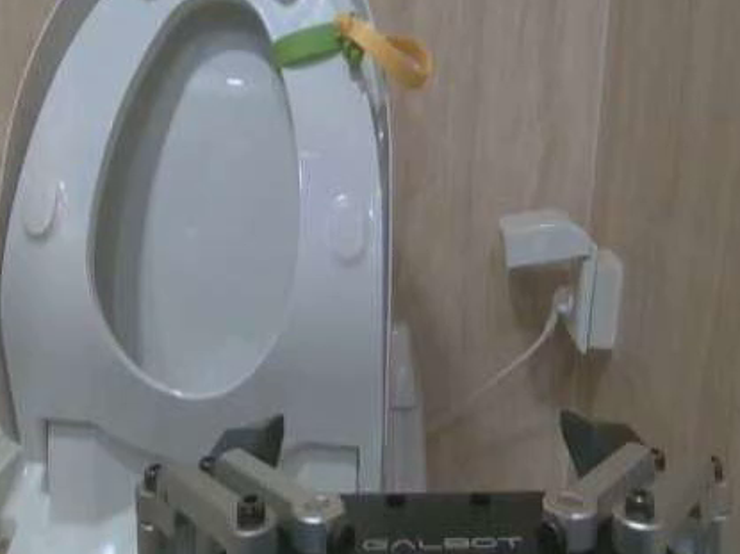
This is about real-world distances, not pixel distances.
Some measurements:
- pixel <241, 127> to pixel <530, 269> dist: 47.2 centimeters
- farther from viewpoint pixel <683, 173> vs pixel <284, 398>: pixel <683, 173>
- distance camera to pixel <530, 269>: 86.8 centimeters
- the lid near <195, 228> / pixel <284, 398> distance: 17.9 centimeters
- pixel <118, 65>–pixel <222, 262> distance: 17.9 centimeters
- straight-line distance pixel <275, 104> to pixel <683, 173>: 46.5 centimeters
